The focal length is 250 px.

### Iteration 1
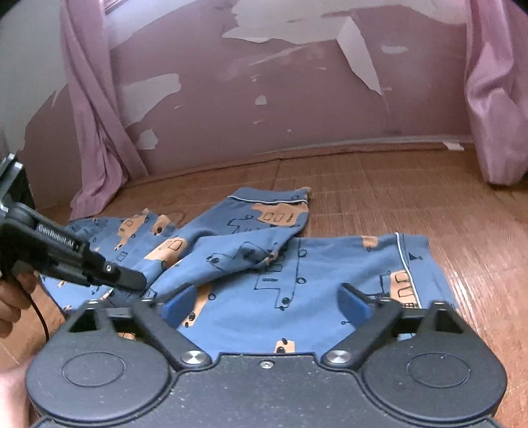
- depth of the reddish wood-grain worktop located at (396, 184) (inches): 13.2
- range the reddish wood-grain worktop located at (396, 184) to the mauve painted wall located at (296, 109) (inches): 12.1
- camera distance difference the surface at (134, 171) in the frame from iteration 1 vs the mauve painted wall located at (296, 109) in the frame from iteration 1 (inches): 4.2
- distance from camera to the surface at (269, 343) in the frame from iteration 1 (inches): 6.7

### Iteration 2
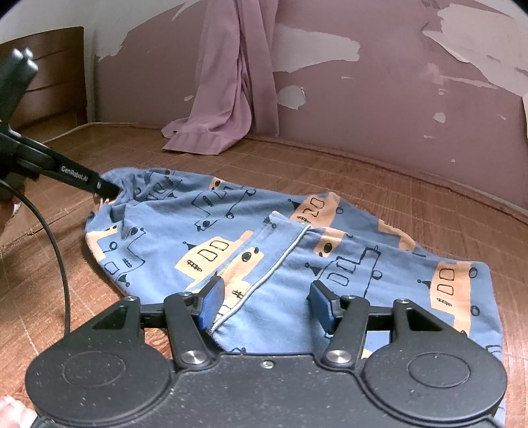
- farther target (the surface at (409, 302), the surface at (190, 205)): surface at (190, 205)
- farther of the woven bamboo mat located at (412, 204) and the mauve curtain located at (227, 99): mauve curtain
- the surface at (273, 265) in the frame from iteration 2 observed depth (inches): 7.3
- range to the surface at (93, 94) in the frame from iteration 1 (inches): 18.3
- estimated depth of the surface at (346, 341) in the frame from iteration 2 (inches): 2.5
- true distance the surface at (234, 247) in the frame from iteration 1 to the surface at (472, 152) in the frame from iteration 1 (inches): 21.3
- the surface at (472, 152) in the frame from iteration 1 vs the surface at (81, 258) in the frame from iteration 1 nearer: surface at (81, 258) in the frame from iteration 1
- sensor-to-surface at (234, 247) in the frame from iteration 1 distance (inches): 9.5
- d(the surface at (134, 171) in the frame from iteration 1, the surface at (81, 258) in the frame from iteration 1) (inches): 22.0
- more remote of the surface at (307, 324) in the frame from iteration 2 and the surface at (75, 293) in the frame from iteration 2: surface at (75, 293) in the frame from iteration 2
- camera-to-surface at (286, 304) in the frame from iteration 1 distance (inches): 7.8
